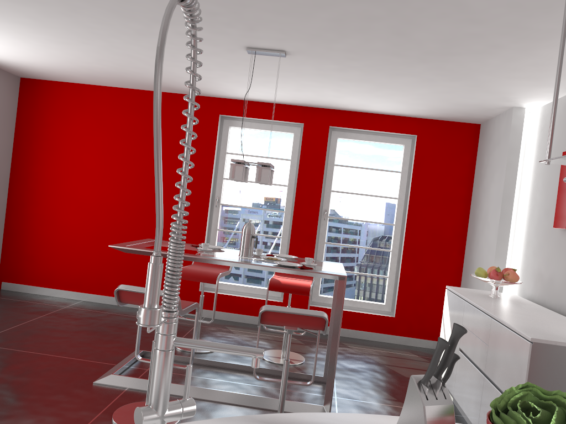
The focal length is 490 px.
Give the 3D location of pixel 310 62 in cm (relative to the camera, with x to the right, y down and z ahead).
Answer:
(22, -121, 396)

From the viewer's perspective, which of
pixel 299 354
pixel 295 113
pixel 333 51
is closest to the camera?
pixel 333 51

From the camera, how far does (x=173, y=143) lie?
5823 millimetres

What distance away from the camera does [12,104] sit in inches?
232

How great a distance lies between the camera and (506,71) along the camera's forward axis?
11.8 ft

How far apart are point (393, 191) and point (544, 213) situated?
6.05ft

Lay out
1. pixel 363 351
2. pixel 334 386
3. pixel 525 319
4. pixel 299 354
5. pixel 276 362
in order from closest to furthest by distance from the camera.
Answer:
1. pixel 525 319
2. pixel 334 386
3. pixel 276 362
4. pixel 299 354
5. pixel 363 351

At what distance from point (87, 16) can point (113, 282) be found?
3350 mm

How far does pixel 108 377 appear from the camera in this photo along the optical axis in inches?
140

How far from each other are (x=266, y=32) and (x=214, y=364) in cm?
269

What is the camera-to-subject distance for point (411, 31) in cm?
305

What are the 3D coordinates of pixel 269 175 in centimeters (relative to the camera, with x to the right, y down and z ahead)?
(-10, -28, 367)

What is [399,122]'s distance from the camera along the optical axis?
561 centimetres

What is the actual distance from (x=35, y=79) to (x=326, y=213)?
3.88 metres

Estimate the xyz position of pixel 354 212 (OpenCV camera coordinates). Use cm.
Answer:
(84, 1, 578)

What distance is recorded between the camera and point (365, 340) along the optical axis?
5.61m

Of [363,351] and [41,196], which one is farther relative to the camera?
[41,196]

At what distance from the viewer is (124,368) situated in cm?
382

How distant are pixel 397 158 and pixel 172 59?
2.80m

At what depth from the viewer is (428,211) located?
18.3 feet

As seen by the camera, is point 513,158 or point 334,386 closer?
point 334,386

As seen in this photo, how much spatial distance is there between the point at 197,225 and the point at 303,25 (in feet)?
10.4

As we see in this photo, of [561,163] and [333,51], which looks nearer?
[561,163]
